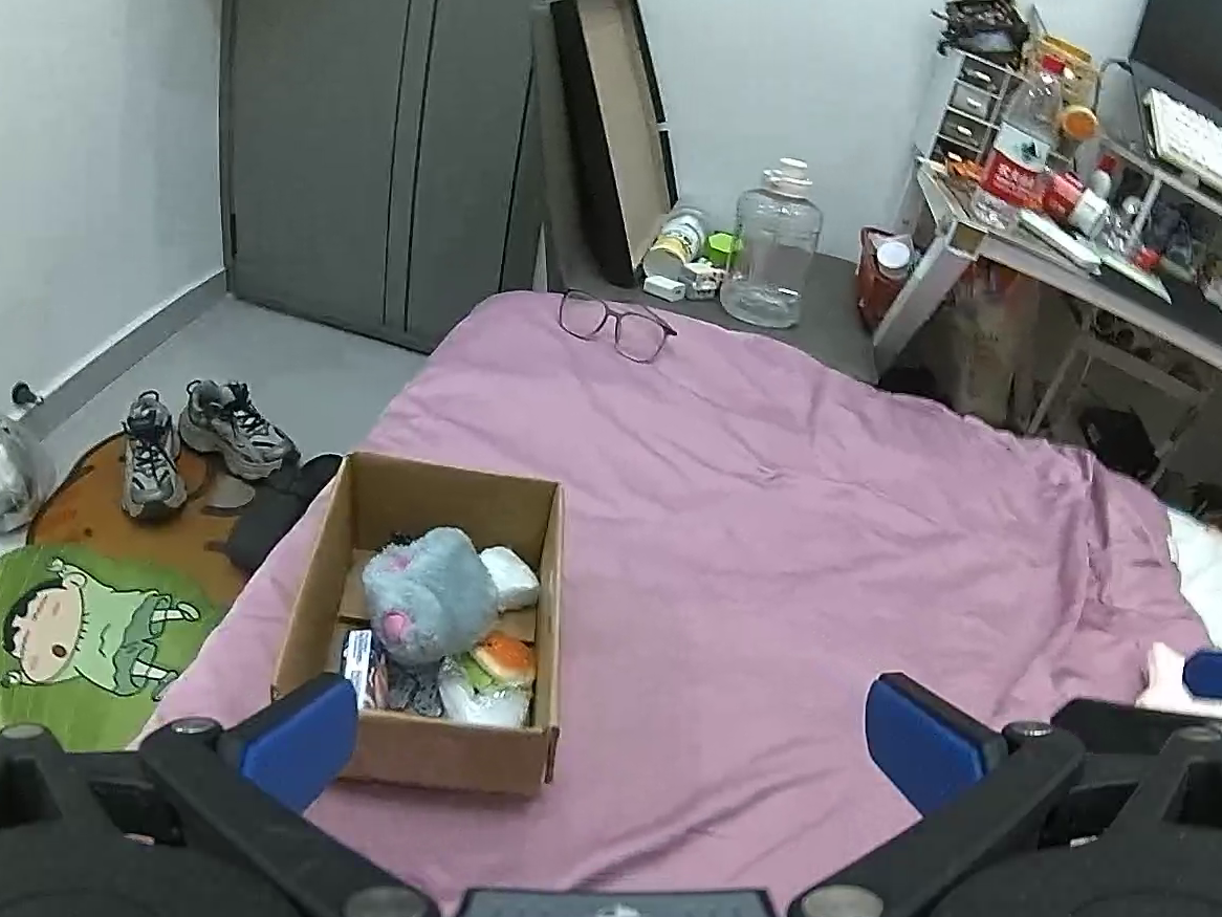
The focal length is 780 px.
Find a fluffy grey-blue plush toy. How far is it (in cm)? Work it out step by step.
Pixel: (433, 606)
Edges: (370, 621), (489, 575)
Apparent span = √((489 - 370)² + (621 - 575)²) = 128 px
Real span ≈ 8.0 cm
Distance from the camera = focal length · real span / apparent span = 780 · 8.0 / 128 = 48.8 cm
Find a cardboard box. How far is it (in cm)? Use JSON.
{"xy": [380, 497], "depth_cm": 54.0}
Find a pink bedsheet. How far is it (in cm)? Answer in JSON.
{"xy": [777, 535], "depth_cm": 67.4}
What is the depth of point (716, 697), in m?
0.53
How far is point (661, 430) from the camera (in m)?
0.76
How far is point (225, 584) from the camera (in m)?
1.08
